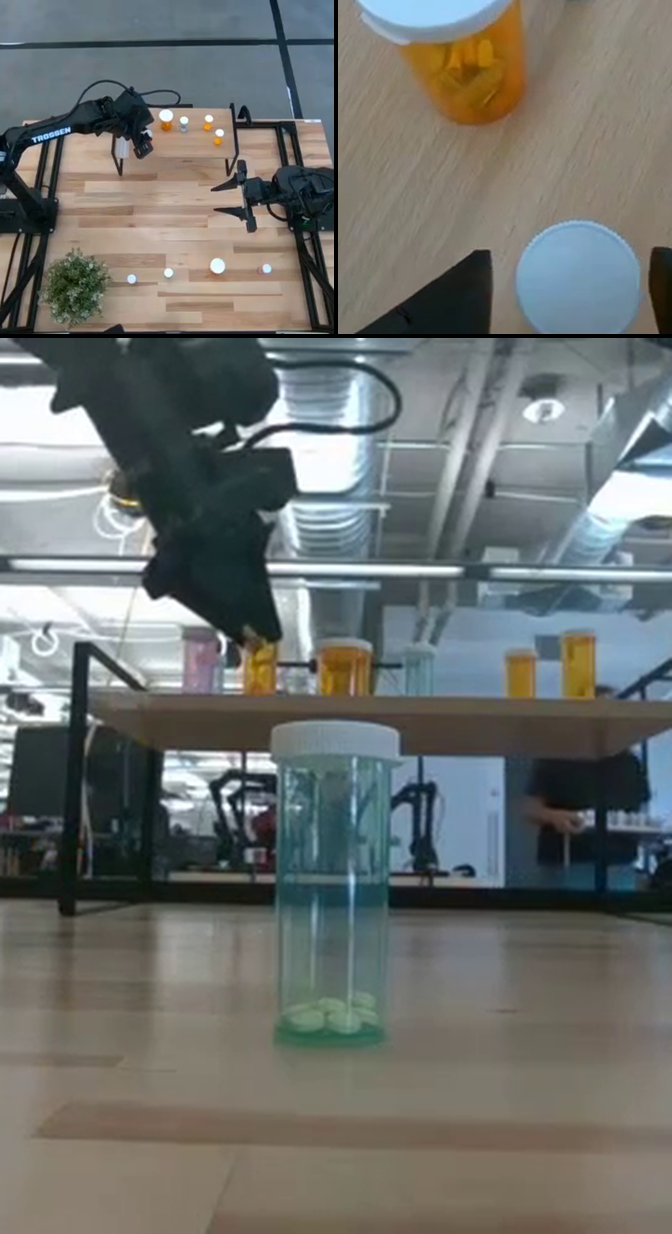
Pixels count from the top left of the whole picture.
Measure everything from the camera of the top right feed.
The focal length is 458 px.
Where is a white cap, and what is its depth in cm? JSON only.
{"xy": [578, 285], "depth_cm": 9.6}
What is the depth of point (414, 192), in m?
0.162
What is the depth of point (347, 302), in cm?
15.5
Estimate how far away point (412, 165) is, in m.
0.165
